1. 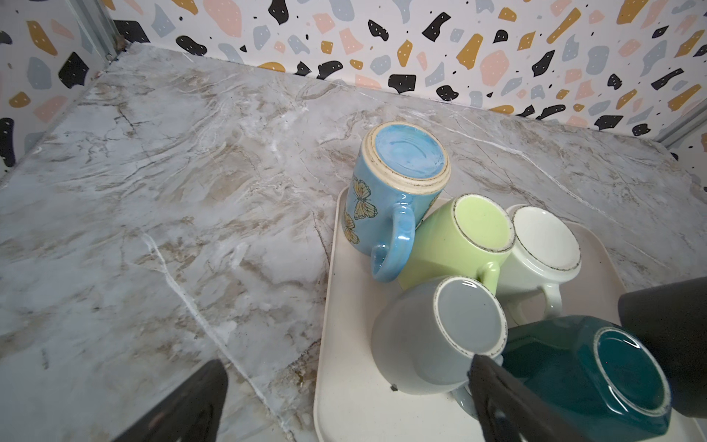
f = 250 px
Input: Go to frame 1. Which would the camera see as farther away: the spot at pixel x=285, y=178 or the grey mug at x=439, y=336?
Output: The spot at pixel x=285, y=178.
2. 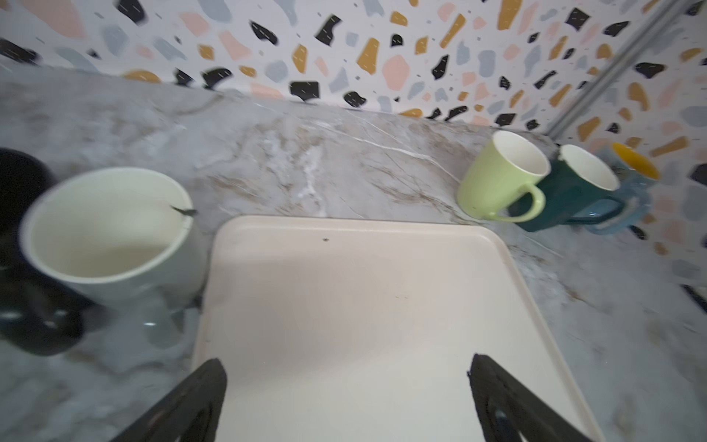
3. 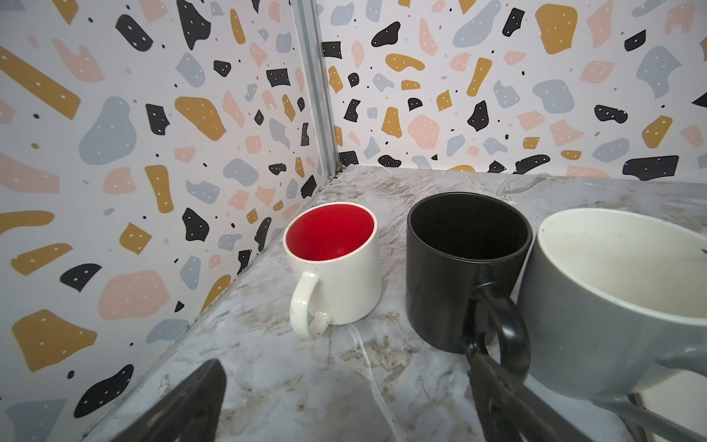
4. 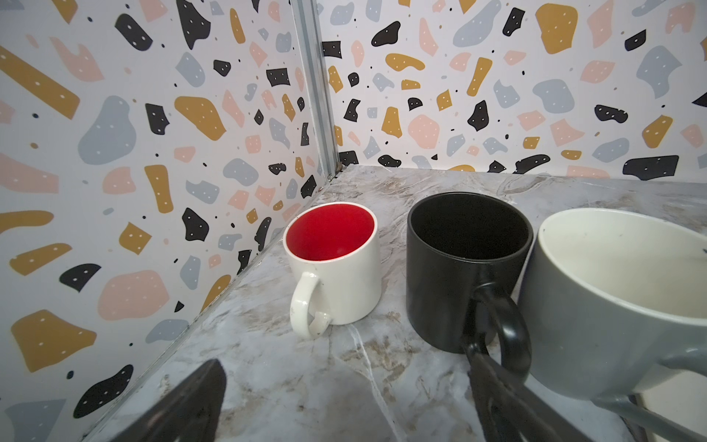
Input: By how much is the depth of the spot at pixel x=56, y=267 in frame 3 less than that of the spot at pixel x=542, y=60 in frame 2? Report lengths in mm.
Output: 307mm.
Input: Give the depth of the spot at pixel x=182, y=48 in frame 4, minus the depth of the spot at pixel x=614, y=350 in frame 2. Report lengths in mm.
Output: -47mm.
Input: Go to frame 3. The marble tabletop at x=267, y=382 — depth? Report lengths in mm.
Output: ~204mm.
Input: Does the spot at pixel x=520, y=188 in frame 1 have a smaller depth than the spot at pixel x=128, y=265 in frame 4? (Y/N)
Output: N.
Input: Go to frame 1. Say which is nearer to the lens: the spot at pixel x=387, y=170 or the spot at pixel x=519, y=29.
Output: The spot at pixel x=387, y=170.
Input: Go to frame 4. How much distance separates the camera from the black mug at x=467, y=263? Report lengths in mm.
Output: ~146mm.
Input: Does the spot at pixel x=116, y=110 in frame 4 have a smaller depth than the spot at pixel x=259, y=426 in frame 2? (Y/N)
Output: N.
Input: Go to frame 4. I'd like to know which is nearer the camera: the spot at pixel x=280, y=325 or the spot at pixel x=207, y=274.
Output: The spot at pixel x=280, y=325.
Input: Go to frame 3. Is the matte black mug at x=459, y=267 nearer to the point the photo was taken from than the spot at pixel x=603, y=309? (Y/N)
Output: N.
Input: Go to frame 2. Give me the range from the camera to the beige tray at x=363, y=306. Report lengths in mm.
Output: ~266mm.
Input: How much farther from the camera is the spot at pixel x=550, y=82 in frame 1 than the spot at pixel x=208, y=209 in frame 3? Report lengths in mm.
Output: 180mm.
